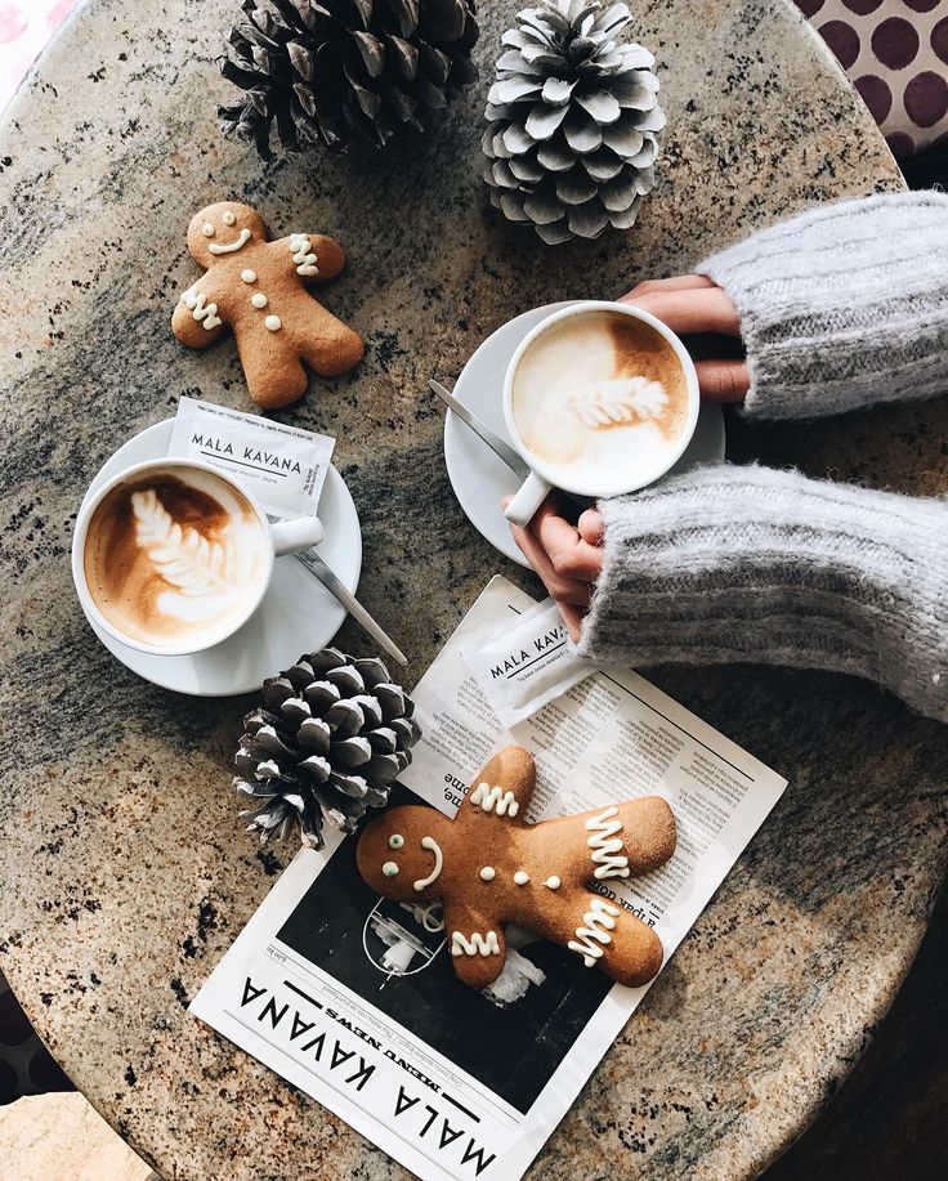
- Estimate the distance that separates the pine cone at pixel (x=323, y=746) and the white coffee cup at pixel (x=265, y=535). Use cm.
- 10.8 cm.
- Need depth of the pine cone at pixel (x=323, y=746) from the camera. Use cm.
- 72.0 cm.
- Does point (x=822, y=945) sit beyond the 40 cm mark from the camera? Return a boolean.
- True
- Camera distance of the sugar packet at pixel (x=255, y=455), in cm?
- 77.1 cm.
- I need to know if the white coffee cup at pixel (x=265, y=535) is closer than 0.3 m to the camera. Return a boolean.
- False
